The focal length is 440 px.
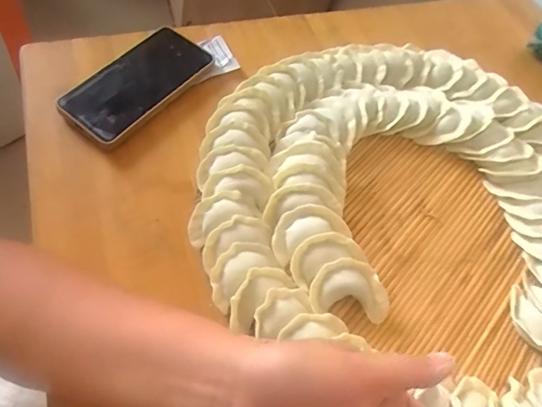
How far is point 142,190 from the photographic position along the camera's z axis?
1.261ft

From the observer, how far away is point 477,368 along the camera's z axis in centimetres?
36.9

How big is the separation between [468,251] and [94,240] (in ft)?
1.058

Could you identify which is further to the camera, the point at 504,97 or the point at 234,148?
the point at 504,97

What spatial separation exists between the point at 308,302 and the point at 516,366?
0.543ft

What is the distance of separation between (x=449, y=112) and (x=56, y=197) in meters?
0.390

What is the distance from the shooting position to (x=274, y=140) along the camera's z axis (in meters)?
0.427

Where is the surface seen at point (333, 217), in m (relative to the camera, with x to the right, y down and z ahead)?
(0.049, 0.011, 0.379)

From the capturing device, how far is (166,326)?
0.785 feet

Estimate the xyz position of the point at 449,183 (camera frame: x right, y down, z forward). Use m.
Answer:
(0.165, -0.020, 0.455)

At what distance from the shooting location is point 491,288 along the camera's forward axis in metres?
0.406

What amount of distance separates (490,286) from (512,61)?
0.328m

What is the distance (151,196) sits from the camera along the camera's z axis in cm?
38.4

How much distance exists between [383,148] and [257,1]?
89.0 cm

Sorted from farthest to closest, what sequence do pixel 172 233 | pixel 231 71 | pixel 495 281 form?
pixel 231 71
pixel 495 281
pixel 172 233

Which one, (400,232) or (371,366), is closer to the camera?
(371,366)

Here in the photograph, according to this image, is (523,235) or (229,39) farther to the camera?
(229,39)

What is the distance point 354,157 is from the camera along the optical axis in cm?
44.2

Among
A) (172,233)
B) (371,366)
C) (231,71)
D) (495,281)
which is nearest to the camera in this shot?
(371,366)

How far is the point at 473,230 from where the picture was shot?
432 millimetres

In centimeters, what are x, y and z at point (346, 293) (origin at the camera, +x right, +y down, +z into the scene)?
(5.5, 6.9, 35.8)

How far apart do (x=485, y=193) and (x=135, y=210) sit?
329 mm

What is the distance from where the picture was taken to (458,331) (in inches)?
15.00
